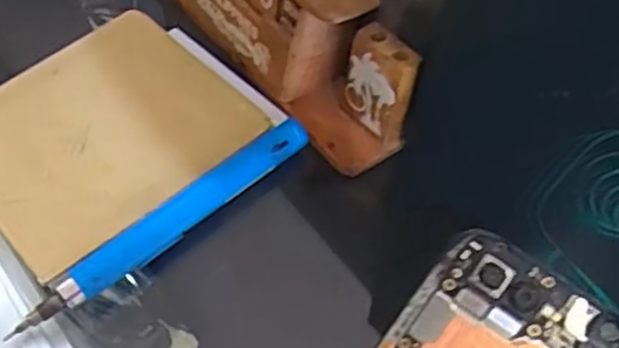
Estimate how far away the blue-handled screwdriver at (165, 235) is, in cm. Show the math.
Edge pixels: (6, 336), (305, 129)
True size parallel to the image plane: about 19.0 cm
Size in pixels = sqrt((305 - 6)^2 + (336 - 129)^2) = 364 px
Focal length: about 720 px
Distance = focal length * true size / size in pixels = 720 * 19.0 / 364 = 37.6 cm
